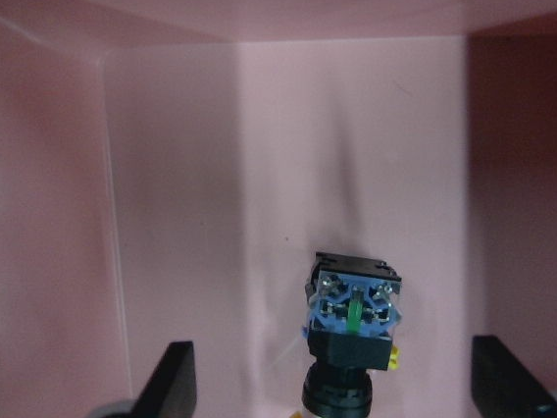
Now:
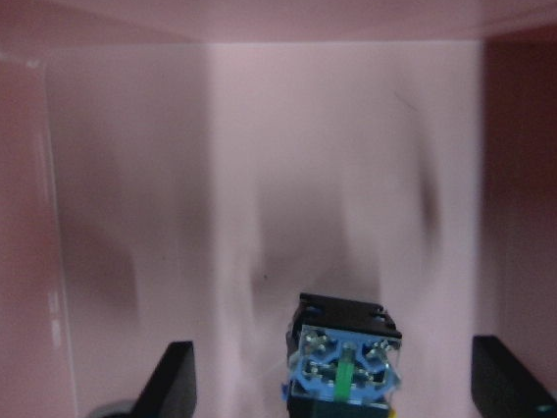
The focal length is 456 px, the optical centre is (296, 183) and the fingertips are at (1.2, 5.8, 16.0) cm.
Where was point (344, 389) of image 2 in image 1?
[355, 324]
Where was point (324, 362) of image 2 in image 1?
[338, 302]
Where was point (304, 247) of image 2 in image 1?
[318, 214]
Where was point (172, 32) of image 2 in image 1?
[208, 34]
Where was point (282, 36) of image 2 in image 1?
[300, 36]
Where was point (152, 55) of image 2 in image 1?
[191, 54]
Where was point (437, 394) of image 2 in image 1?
[434, 338]
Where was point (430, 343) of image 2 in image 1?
[427, 294]
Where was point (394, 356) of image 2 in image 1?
[395, 298]
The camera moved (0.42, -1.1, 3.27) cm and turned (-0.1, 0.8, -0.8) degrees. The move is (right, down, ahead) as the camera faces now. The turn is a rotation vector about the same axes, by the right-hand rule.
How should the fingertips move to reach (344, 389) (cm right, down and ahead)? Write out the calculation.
In image 1: (355, 324)
Lens distortion: small
Corrected for the turn = (355, 324) rotated by (0.1, -0.8, 0.8) degrees = (347, 324)
Shift in y = 324 - 389 = -65 px
Pixels from centre = 324 - 183 = 141 px
Depth = (focal length · move down - pixels from centre · move ahead) / shift = (456 · (-1.1) - 141 · 3.27) / (-65) = (-501.6 - 461.07) / (-65) = -962.67 / (-65) = 14.8 cm
Right of the camera = (x - centre x) · depth / focal length = (344 - 296) · 14.8 / 456 = 1.6 cm
Down from the camera = (y - centre y) · depth / focal length = (389 - 183) · 14.8 / 456 = 6.7 cm
From the fingertips = (right, down, depth) - fingertips = (1.6, 6.7, 14.8) - (1.2, 5.8, 16.0) = (0.4, 0.9, -1.2) cm
If I closed now, would that point be between the fingertips? yes
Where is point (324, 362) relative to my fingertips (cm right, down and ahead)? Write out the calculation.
In image 1: (338, 302)
Lens distortion: small
Corrected for the turn = (338, 302) rotated by (0.1, -0.8, 0.8) degrees = (330, 302)
Shift in y = 302 - 362 = -60 px
Pixels from centre = 302 - 183 = 119 px
Depth = (focal length · move down - pixels from centre · move ahead) / shift = (456 · (-1.1) - 119 · 3.27) / (-60) = (-501.6 - 389.13) / (-60) = -890.73 / (-60) = 14.8 cm
Right of the camera = (x - centre x) · depth / focal length = (324 - 296) · 14.8 / 456 = 0.9 cm
Down from the camera = (y - centre y) · depth / focal length = (362 - 183) · 14.8 / 456 = 5.8 cm
From the fingertips = (right, down, depth) - fingertips = (0.9, 5.8, 14.8) - (1.2, 5.8, 16.0) = (-0.3, 0.0, -1.2) cm
If I closed now, would that point be between the fingertips? yes
